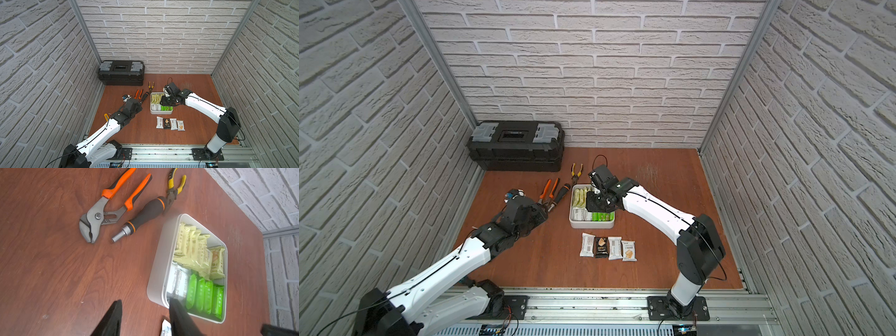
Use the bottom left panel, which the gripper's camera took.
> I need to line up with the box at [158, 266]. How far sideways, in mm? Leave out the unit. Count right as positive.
24
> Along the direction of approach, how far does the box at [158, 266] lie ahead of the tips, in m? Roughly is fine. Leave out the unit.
0.13
